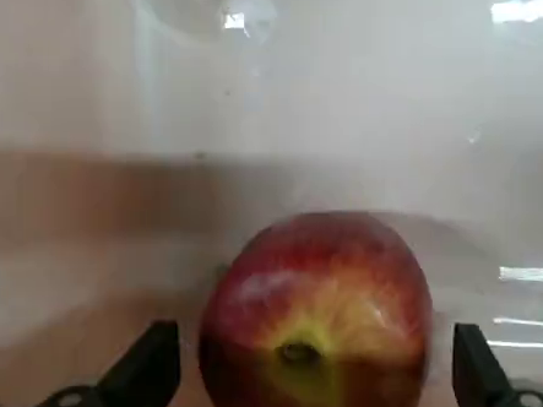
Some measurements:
range to the red apple located at [318, 329] from gripper tips (cm) = 2.4
